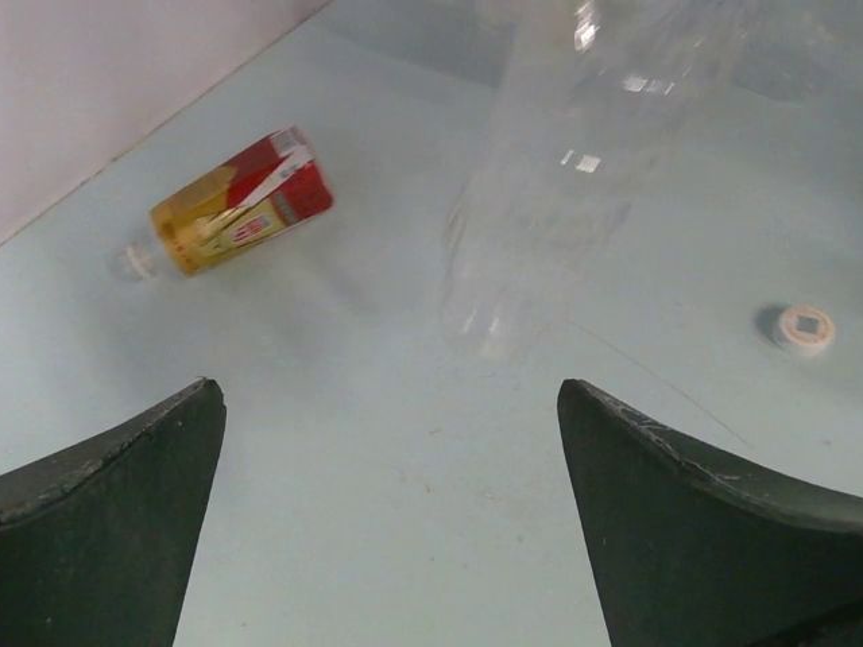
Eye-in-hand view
Question: Is it accurate to tell a viewer of this photo that the white cap at column 805, row 329 sits on the right side of the bottle at column 579, row 175?
Answer: yes

Question: Suppose the bottle at column 579, row 175 is moved to where the white cap at column 805, row 329 now sits. Which way does it go in the image, right or left?
Answer: right

